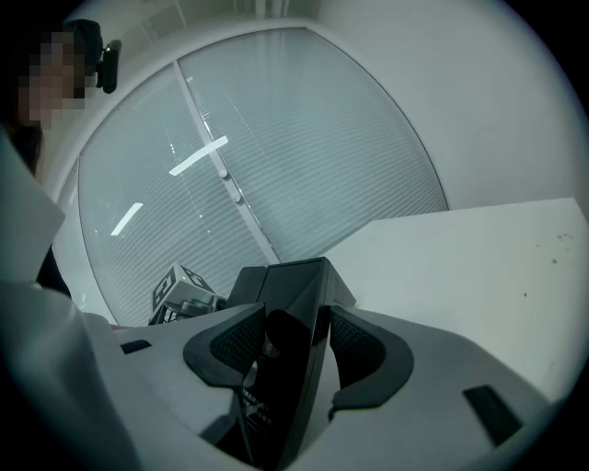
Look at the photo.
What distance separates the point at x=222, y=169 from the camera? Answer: 45.4 centimetres
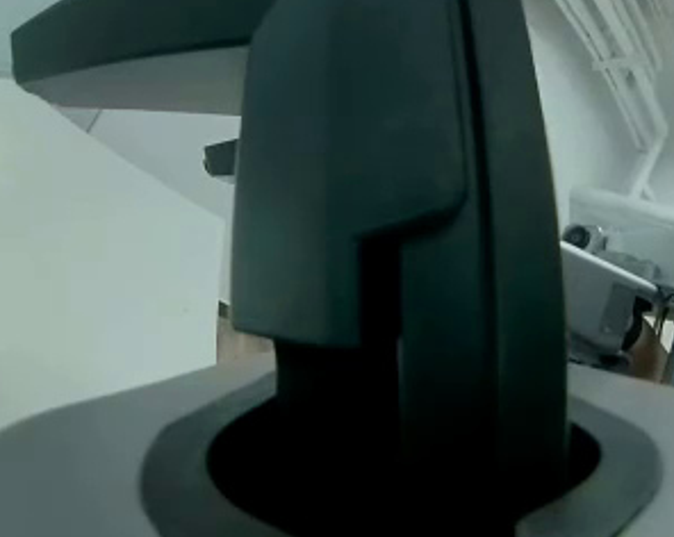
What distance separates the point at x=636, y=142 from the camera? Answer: 198.0 centimetres
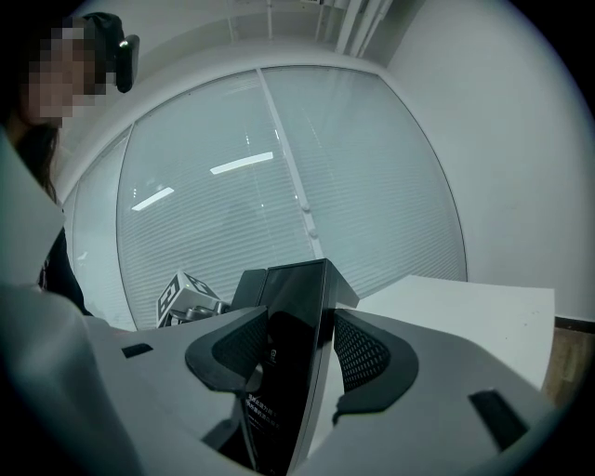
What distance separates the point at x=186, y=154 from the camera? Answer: 58.6 centimetres
